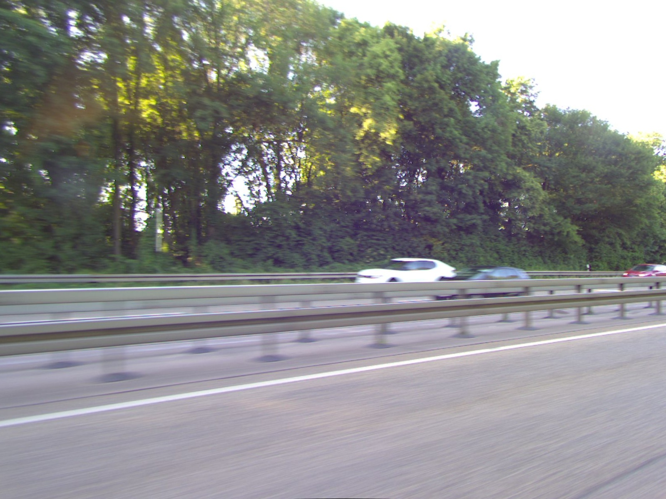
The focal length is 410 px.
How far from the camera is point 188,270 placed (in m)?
20.4

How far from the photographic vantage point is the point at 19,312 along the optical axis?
19.4 ft

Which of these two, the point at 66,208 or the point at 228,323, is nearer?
the point at 228,323

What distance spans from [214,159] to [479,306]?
74.6 ft

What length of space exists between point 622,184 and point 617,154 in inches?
293

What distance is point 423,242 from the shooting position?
100 feet

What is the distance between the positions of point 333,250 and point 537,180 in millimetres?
23355

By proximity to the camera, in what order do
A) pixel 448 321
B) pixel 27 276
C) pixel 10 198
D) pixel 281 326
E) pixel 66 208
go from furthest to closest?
pixel 66 208 > pixel 10 198 > pixel 27 276 > pixel 448 321 > pixel 281 326

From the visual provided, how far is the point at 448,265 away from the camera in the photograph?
18875mm

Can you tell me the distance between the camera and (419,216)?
98.0 ft

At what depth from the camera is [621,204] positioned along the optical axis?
3734 centimetres

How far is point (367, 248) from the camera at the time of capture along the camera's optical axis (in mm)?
28576

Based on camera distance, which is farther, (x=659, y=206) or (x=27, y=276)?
(x=659, y=206)

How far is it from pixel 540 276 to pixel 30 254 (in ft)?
70.2

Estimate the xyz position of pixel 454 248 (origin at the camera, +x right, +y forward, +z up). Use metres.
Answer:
(9.55, 31.89, 0.06)

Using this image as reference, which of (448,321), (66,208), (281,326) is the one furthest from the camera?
(66,208)

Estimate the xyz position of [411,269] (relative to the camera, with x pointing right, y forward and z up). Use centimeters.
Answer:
(346, 1781, -85)

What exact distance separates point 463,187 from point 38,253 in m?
25.7

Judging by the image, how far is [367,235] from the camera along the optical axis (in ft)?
94.7

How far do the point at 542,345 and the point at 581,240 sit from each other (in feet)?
135

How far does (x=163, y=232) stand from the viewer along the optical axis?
81.3ft

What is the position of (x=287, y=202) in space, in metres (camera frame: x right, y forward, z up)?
(-2.99, 27.06, 2.98)

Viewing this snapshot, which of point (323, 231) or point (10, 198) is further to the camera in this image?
point (323, 231)
